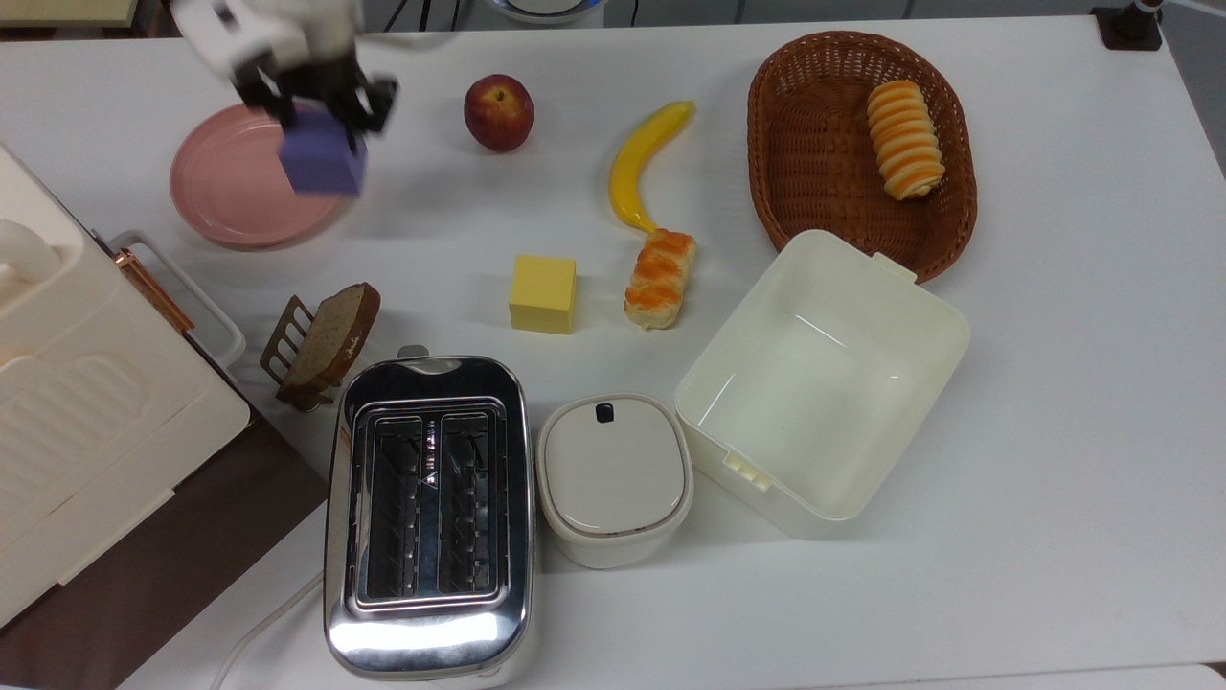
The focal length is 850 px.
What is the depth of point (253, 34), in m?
0.594
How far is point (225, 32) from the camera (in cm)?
59.3
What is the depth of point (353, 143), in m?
0.793
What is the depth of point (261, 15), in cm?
59.4
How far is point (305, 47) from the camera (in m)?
0.620
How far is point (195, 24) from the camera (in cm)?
59.4
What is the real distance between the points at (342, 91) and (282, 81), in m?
0.055
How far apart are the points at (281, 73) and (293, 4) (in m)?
0.095
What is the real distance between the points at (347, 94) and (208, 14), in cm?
14.1
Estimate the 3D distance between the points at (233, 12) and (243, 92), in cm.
14.8
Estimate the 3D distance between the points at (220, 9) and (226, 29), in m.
0.016
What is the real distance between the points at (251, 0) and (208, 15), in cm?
3.5
